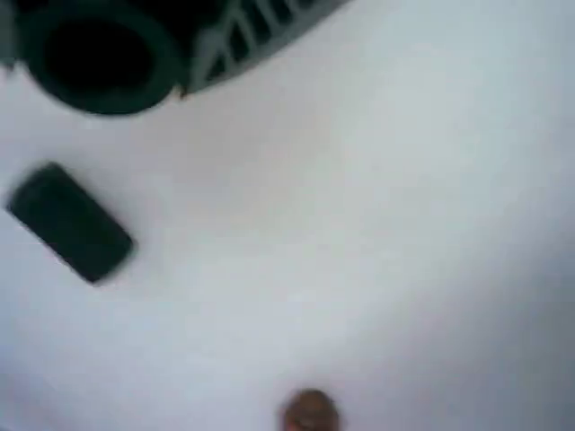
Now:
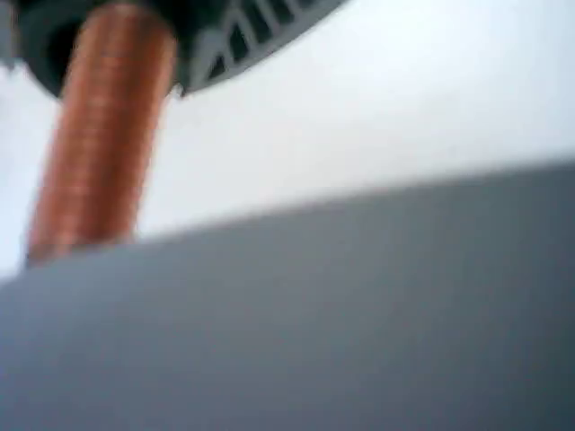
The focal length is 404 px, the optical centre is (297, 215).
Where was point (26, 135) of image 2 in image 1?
out of view
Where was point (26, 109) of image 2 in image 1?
out of view
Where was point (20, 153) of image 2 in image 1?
out of view
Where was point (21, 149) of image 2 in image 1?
out of view
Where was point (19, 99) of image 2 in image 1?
out of view
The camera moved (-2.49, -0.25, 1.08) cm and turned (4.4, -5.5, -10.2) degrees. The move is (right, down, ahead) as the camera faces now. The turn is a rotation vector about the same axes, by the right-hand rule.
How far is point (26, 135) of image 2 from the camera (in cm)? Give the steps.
In image 1: out of view, so can't triangulate
Depth by eye ≈ 31.7 cm
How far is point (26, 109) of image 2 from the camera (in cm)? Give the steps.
In image 1: out of view, so can't triangulate
Depth by eye ≈ 33.6 cm
